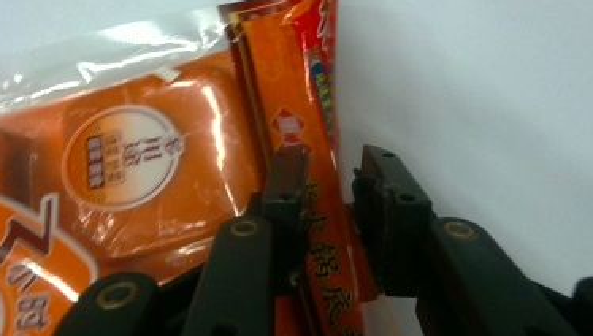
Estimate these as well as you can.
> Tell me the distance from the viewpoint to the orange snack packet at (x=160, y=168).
approx. 105 mm
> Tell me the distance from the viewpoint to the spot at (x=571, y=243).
approx. 122 mm
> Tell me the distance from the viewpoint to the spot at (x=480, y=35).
approx. 146 mm
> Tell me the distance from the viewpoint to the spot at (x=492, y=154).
approx. 131 mm
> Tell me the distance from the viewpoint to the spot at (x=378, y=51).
approx. 144 mm
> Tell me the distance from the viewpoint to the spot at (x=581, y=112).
approx. 135 mm
